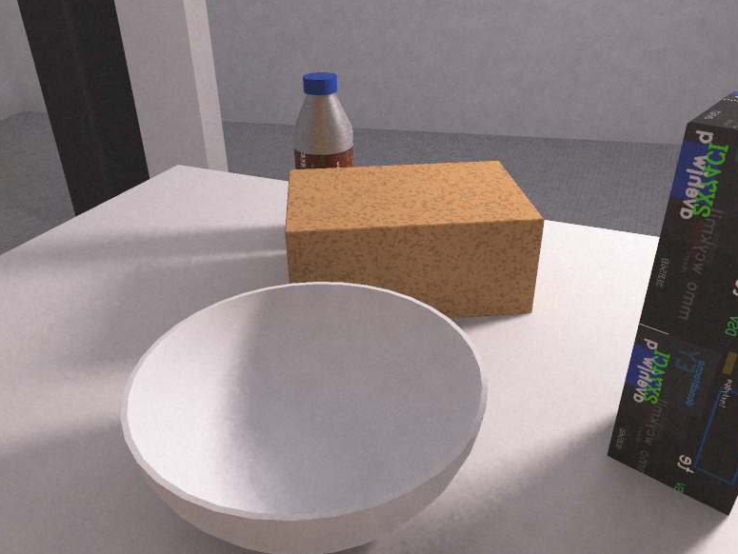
1. Which of these two is further from the camera: the box seen at x=418, y=234, the bowl seen at x=305, y=415?
Options: the box | the bowl
the box
2. How far is point x=46, y=250 to the bowl seen at x=305, y=415?
Options: 64.7 cm | 36.3 cm
36.3 cm
3. closer one? point x=471, y=201 / point x=46, y=250
Options: point x=471, y=201 | point x=46, y=250
point x=471, y=201
4. Work out whether point x=713, y=501 or point x=130, y=103 is the more distant one.
Options: point x=713, y=501 | point x=130, y=103
point x=130, y=103
5. If I'm looking through this camera, how far away is point x=155, y=421?
Options: 33.5 cm | 16.8 cm
33.5 cm
6. Which is closer to where the photo was taken from, point x=286, y=356 or point x=366, y=524?
Options: point x=286, y=356 | point x=366, y=524
point x=366, y=524
